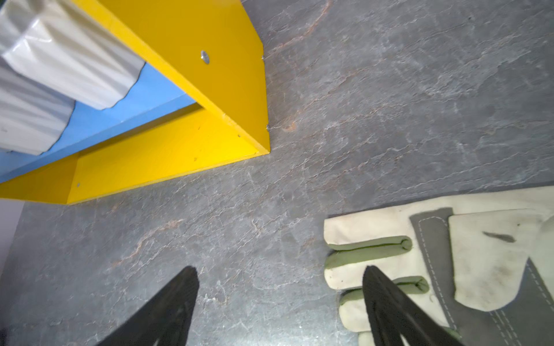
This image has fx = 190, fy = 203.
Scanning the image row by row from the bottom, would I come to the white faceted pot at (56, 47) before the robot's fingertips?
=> No.
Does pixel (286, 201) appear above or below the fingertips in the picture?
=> Above.
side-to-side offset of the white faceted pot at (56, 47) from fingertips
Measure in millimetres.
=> Left 169 millimetres.
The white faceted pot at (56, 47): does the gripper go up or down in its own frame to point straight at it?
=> Up.
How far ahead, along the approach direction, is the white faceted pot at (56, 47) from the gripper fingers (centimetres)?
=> About 10.5 centimetres.
